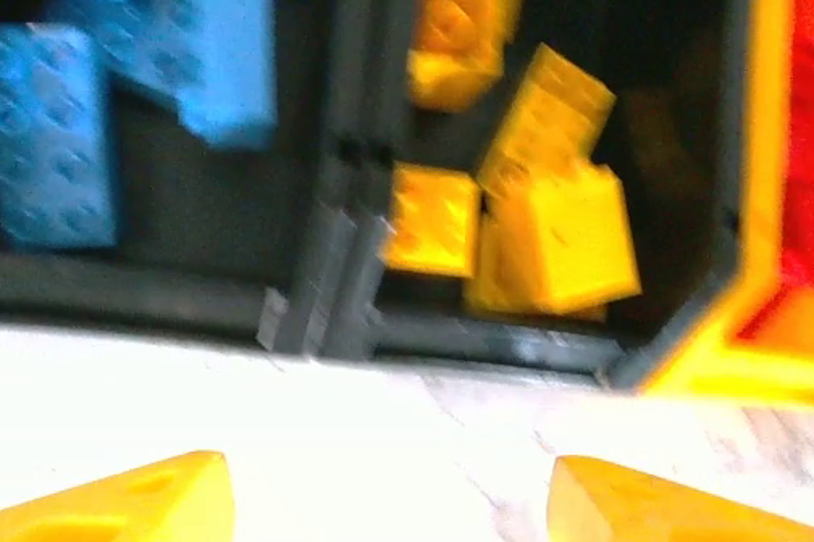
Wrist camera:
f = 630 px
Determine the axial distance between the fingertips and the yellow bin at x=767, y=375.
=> Close to 4.9 inches.
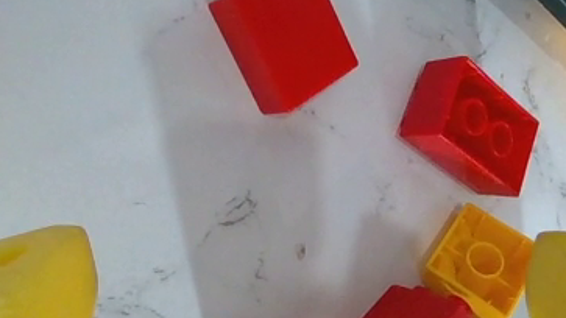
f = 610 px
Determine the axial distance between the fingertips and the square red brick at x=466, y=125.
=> Close to 4.3 inches.
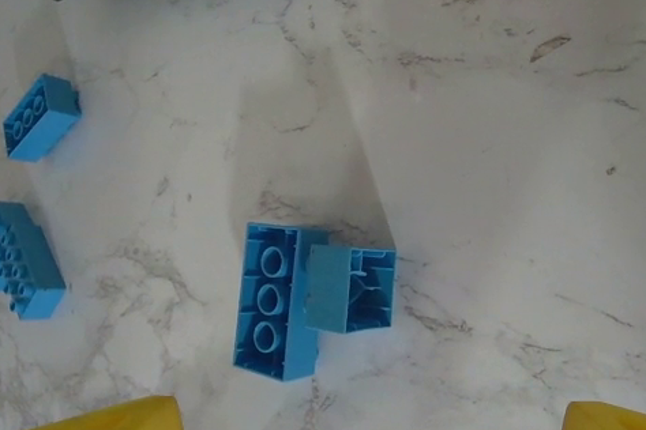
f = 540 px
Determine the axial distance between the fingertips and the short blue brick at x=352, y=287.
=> Close to 4.3 inches.
